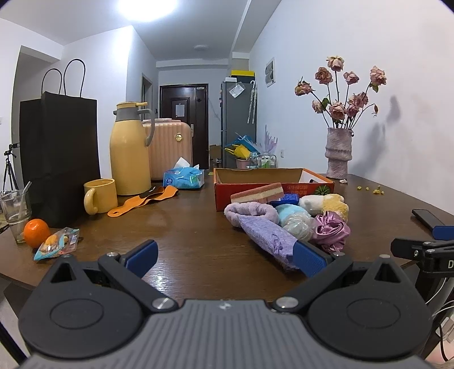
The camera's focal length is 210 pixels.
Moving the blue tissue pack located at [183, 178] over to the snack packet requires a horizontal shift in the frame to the left.
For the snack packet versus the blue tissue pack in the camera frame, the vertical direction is down.
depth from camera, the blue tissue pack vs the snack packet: farther
